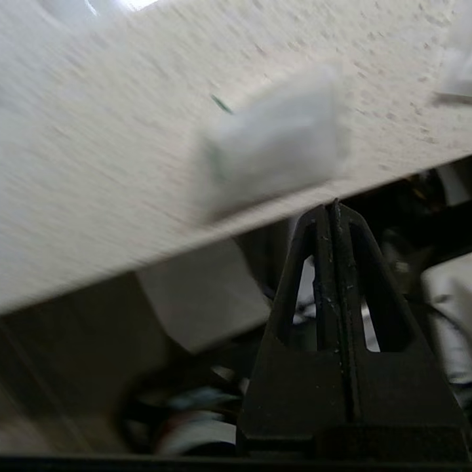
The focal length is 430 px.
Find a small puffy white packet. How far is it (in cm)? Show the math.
Position in the image: (275, 149)
Edge pixels: (207, 160), (339, 118)
Apparent size = √((339 − 207)² + (160 − 118)²) = 139 px
Actual size ≈ 7.9 cm
Depth = focal length × actual size / apparent size = 430 × 7.9 / 139 = 24.4 cm
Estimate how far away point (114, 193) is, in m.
0.244
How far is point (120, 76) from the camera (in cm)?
22.2
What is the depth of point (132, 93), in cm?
22.5
